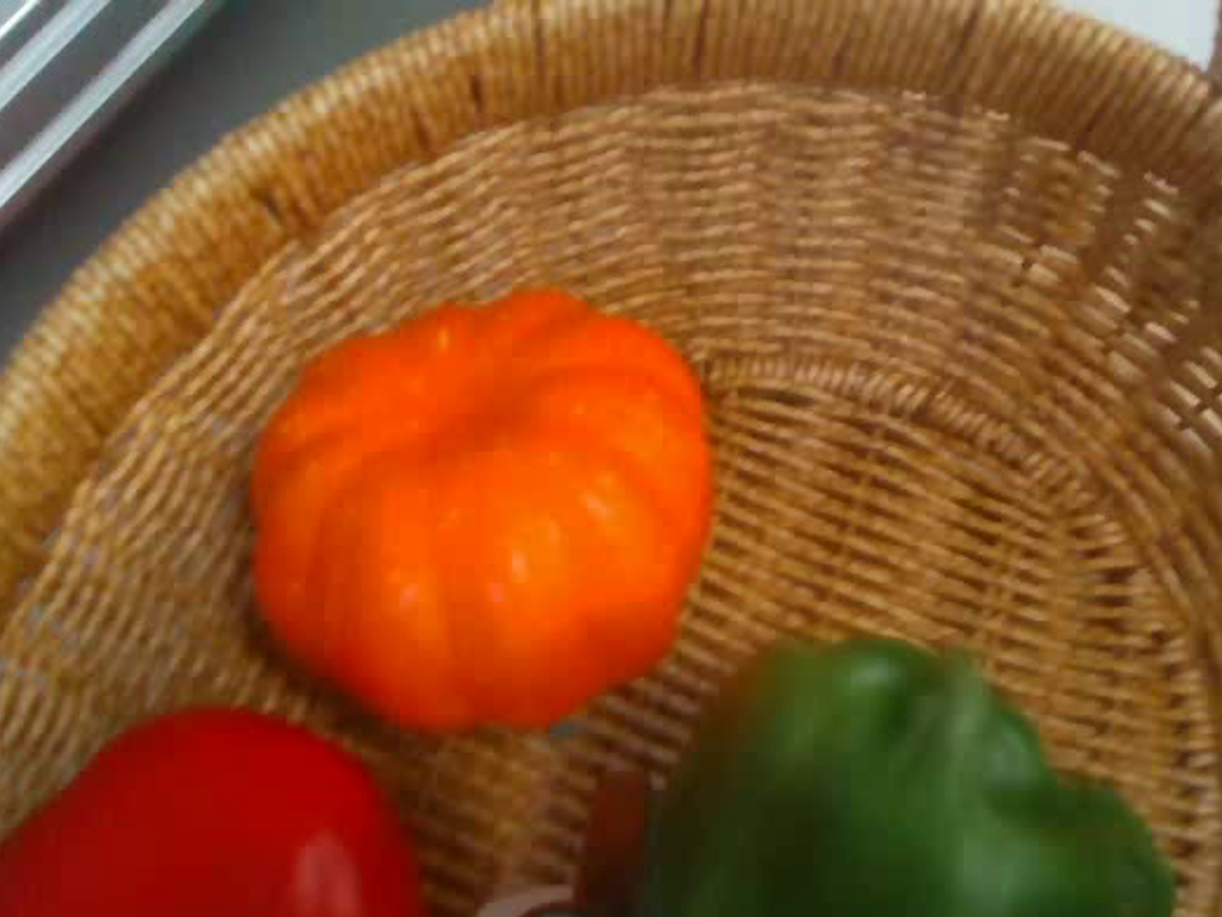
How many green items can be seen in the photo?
Just one
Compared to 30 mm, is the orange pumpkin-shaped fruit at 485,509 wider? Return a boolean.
True
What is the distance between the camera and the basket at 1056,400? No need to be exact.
~280 mm.
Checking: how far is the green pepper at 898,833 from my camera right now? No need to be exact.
~191 mm.
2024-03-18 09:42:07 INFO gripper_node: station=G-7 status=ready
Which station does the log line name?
The log line names station G-7.
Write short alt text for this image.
Colorful produce in a wicker basket
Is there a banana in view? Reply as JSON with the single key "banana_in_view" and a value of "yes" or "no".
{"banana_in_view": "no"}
